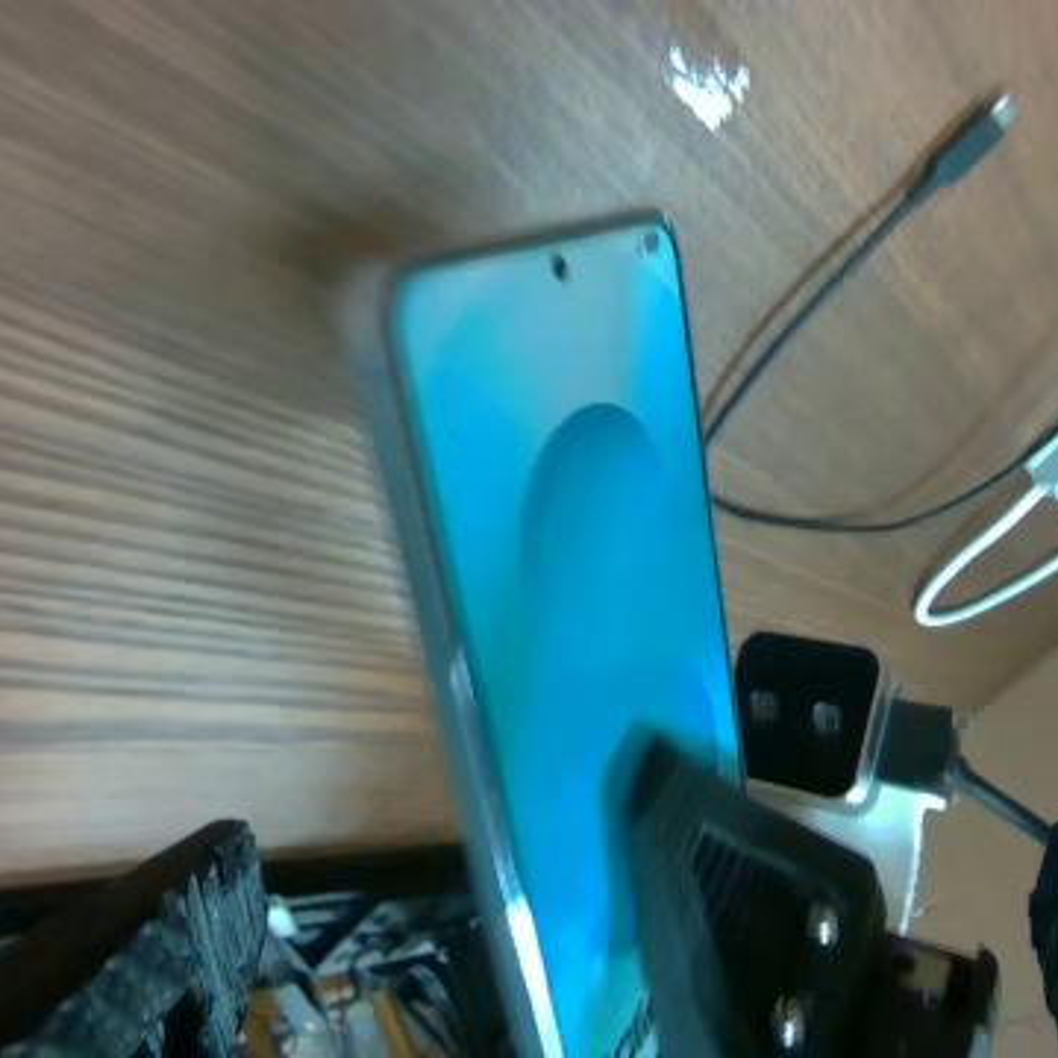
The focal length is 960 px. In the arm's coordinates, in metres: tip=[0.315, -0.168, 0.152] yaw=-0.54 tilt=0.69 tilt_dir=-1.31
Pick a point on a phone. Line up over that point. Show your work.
Phone: at (521, 336)
Where the gripper would land: (472, 562)
Error right in the image ≈ 0.017 m
Error up in the image ≈ 0.014 m
Image right, in the arm's axes = (cos(yaw), sin(yaw)) = (cos(-0.54), sin(-0.54)) = (0.858, -0.514)
Image up, in the arm's axes = (-sin(yaw), cos(yaw)) = (0.514, 0.858)
Move = error right × image right + error up × image up = 0.017 × (0.858, -0.514) + 0.014 × (0.514, 0.858) = (0.022, 0.003) m
Target = tip + move = (0.315, -0.168) + (0.022, 0.003) = (0.337, -0.165) m
Distance to move = √(0.022² + 0.003²) = 0.022 m
Lined up already (within 0.02 m)? 0.022 ≥ 0.02, so no
